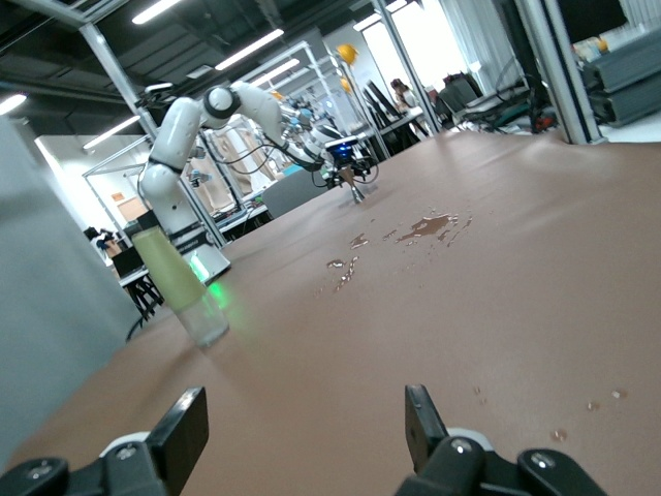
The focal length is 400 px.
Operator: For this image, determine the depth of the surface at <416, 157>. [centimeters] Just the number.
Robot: 151.6
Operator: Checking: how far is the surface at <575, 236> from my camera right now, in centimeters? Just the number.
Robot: 45.6
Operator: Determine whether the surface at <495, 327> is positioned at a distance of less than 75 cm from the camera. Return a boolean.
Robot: true
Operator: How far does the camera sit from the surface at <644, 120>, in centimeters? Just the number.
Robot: 71.5
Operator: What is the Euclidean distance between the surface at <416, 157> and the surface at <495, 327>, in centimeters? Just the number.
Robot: 122.1
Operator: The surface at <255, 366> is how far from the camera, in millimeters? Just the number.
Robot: 567
